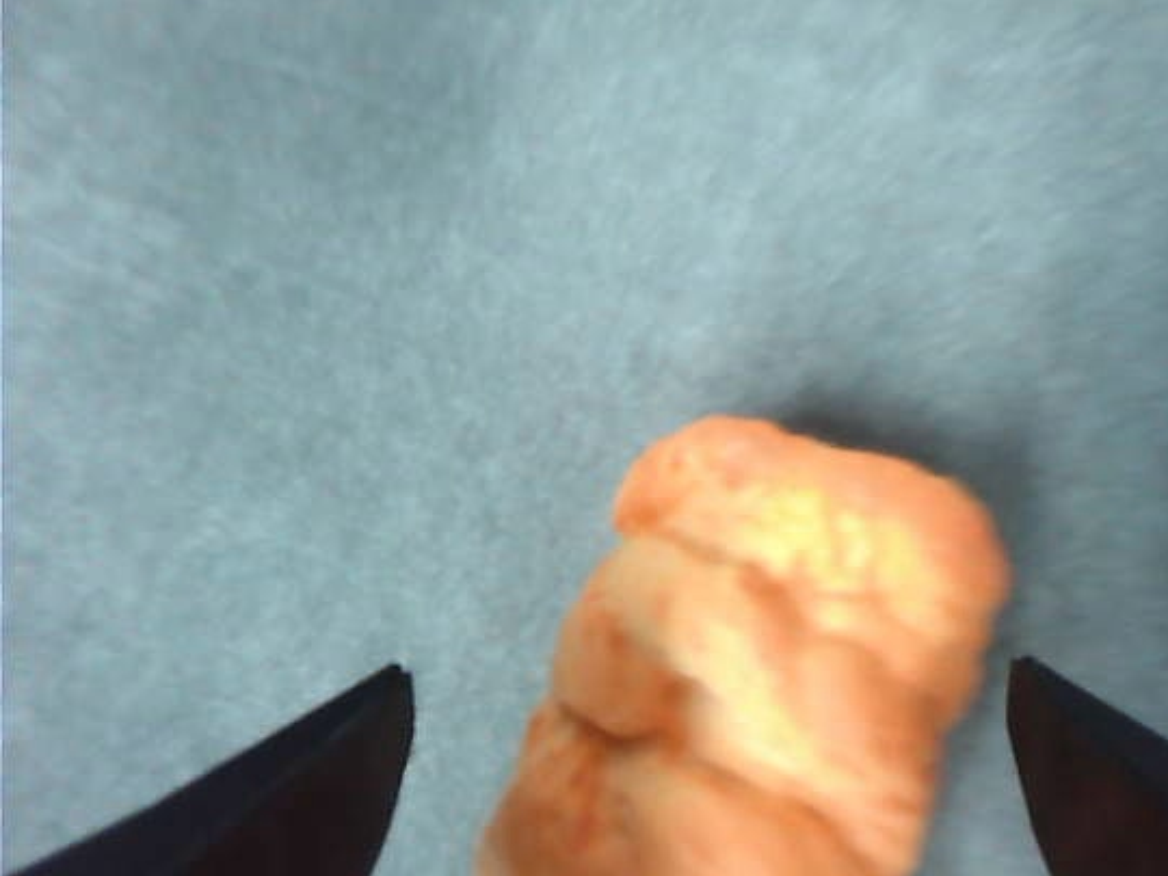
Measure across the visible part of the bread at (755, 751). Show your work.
True size ≈ 5.3 cm
Opposite edges: (550, 675), (929, 816)
Size in the image = √((929 − 550)² + (816 − 675)²) = 404 px
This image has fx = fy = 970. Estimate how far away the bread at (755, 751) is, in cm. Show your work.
Distance from the camera = focal length × true size / size in the image = 970 × 5.3 / 404 = 12.7 cm
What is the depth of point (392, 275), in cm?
18.2
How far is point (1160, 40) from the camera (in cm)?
16.8
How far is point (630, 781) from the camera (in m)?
0.122
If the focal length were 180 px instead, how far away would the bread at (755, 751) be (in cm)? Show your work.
Distance from the camera = focal length × true size / size in the image = 180 × 5.3 / 404 = 2.4 cm
